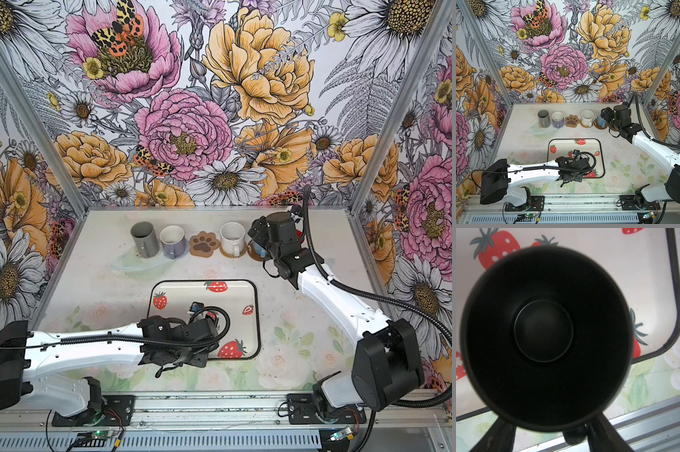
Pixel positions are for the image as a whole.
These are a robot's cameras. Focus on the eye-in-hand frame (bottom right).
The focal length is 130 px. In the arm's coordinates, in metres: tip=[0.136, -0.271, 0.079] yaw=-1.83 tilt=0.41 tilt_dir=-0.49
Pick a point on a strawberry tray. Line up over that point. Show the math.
Strawberry tray: pixel (676, 286)
Going straight down, the gripper lands at: (545, 374)
Offset right in the image ≈ 0.158 m
Offset up in the image ≈ 0.104 m
Image right, in the arm's axes = (cos(yaw), sin(yaw)) = (cos(-1.83), sin(-1.83)) = (-0.256, -0.967)
Image up, in the arm's axes = (-sin(yaw), cos(yaw)) = (0.967, -0.256)
Move = offset right × image right + offset up × image up = 0.158 × (-0.256, -0.967) + 0.104 × (0.967, -0.256) = (0.060, -0.179) m
Target = tip + move = (0.136, -0.271) + (0.060, -0.179) = (0.196, -0.450) m
Distance to move = √(0.060² + (-0.179)²) = 0.189 m
Already lined up (within 0.02 m)? 0.189 ≥ 0.02, so no
